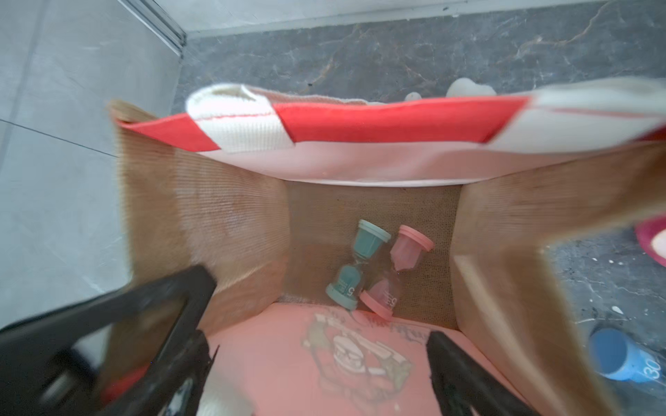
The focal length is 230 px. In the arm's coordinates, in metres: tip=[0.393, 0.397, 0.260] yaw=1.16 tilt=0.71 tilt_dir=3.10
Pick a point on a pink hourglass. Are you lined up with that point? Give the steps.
Pink hourglass: at (396, 269)
Going straight down, the gripper lands at: (375, 282)
Offset right in the picture ≈ 0.028 m
Offset up in the picture ≈ 0.016 m
Picture right, in the arm's axes = (cos(yaw), sin(yaw)) = (cos(1.16), sin(1.16)) = (0.399, 0.917)
Picture up, in the arm's axes = (-sin(yaw), cos(yaw)) = (-0.917, 0.399)
Move = offset right × picture right + offset up × picture up = 0.028 × (0.399, 0.917) + 0.016 × (-0.917, 0.399) = (-0.003, 0.032) m
Target = tip + move = (0.393, 0.397) + (-0.003, 0.032) = (0.390, 0.429) m
Distance to move = √((-0.003)² + 0.032²) = 0.032 m
Lined up (within 0.02 m)? 0.032 ≥ 0.02, so no
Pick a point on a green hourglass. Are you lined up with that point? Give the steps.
Green hourglass: at (357, 266)
Going straight down, the gripper lands at: (375, 282)
Offset right in the picture ≈ -0.024 m
Offset up in the picture ≈ 0.019 m
Picture right, in the arm's axes = (cos(yaw), sin(yaw)) = (cos(1.16), sin(1.16)) = (0.399, 0.917)
Picture up, in the arm's axes = (-sin(yaw), cos(yaw)) = (-0.917, 0.399)
Move = offset right × picture right + offset up × picture up = -0.024 × (0.399, 0.917) + 0.019 × (-0.917, 0.399) = (-0.027, -0.014) m
Target = tip + move = (0.393, 0.397) + (-0.027, -0.014) = (0.366, 0.383) m
Distance to move = √((-0.027)² + (-0.014)²) = 0.030 m
Lined up (within 0.02 m)? 0.030 ≥ 0.02, so no
